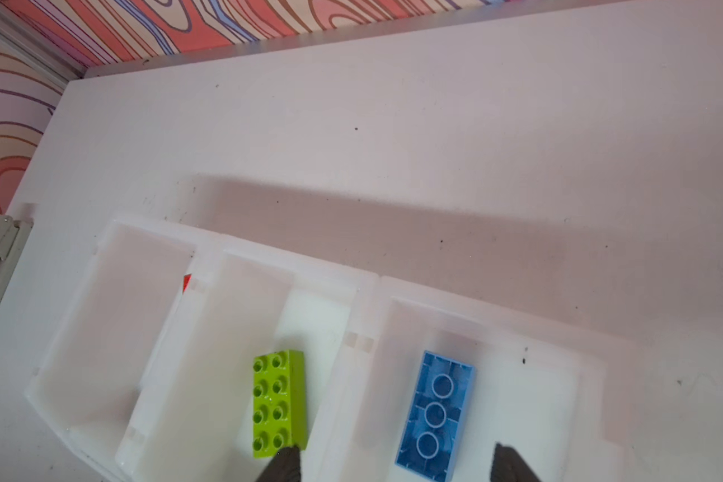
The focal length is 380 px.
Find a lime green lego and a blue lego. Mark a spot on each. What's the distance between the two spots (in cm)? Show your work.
Lime green lego: pixel (278, 391), depth ≈ 26.1 cm
Blue lego: pixel (446, 377), depth ≈ 22.5 cm
Offset in the image plane ≈ 11.3 cm
Depth offset = 26.1 - 22.5 = 3.6 cm
Total distance = √(offset in the image plane² + depth offset²) = √(11.3² + 3.6²) = 11.9 cm
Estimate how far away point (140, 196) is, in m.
0.42
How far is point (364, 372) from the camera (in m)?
0.19
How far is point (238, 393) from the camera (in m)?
0.28
